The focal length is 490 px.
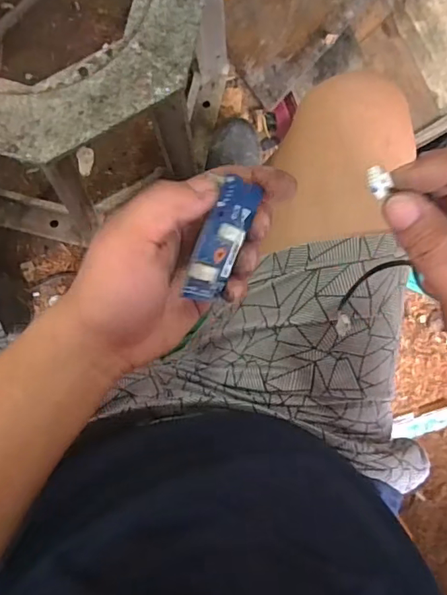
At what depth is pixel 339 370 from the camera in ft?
1.308

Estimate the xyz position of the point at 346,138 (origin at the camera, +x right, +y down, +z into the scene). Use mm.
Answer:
(97, -126, 390)

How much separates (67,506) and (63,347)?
0.122m

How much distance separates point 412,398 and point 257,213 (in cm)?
78.3

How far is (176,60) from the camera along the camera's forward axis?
498 mm

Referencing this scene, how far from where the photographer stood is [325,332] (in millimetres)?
394

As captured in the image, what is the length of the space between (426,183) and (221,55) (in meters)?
0.671

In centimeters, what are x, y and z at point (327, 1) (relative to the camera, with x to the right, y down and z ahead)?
(14.9, -42.4, 70.3)

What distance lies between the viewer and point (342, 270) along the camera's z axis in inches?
15.40

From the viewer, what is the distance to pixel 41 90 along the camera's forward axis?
47.7 cm

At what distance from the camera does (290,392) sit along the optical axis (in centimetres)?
40.5

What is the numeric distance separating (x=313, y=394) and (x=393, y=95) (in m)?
0.248

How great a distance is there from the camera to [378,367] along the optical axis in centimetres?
40.9

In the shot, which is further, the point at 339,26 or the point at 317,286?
the point at 339,26

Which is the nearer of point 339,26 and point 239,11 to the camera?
point 339,26

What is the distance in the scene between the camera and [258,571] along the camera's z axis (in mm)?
246

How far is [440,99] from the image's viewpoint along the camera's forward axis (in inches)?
26.66

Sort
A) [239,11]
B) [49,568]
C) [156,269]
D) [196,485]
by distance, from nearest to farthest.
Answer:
[156,269] < [49,568] < [196,485] < [239,11]

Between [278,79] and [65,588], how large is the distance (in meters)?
0.804

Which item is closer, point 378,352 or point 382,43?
point 378,352

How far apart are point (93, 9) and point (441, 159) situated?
81.8 centimetres

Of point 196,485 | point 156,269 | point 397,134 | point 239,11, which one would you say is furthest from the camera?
point 239,11

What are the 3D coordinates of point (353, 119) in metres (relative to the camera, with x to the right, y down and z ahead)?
(0.102, -0.141, 0.389)
